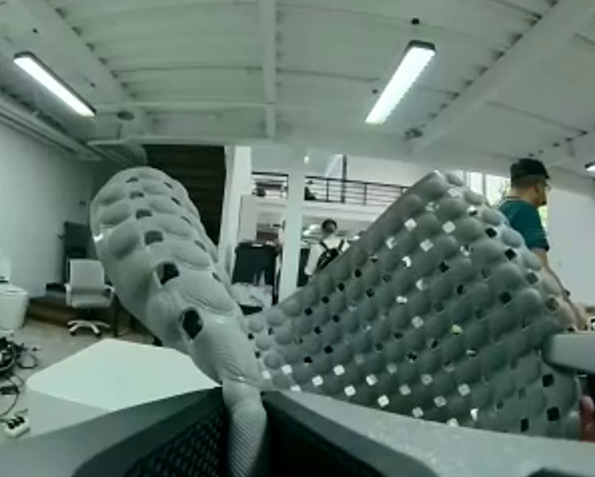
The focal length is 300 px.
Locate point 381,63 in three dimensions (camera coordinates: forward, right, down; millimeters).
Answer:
(2425, 758, -1507)

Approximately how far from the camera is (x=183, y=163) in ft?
14.71

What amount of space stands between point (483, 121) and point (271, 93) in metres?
2.48

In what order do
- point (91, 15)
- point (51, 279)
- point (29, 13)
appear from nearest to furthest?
point (29, 13) → point (91, 15) → point (51, 279)

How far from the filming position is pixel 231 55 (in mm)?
2386

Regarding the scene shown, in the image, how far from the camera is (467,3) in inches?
63.63

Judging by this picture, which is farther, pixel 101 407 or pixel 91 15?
pixel 91 15

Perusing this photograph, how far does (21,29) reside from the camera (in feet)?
5.18

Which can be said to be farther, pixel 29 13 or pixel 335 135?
pixel 335 135

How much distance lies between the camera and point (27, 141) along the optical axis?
9.624ft

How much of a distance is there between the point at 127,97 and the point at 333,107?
2346 millimetres

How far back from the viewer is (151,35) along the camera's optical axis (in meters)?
2.03

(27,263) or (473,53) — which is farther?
(27,263)

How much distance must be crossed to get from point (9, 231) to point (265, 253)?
3407 millimetres

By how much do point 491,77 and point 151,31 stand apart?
9.277 ft

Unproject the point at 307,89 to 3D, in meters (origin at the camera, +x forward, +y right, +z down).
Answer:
(2.955, 0.130, -1.530)

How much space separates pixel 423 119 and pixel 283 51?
1.90m

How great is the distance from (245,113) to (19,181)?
310.0 centimetres

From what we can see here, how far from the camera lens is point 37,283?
11.212 ft

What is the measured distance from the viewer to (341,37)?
213.4 centimetres

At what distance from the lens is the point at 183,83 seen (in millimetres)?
2824

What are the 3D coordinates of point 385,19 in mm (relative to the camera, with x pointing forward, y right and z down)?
(1897, 669, -1554)

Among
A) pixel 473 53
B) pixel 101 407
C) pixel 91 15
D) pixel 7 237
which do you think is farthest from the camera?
pixel 7 237
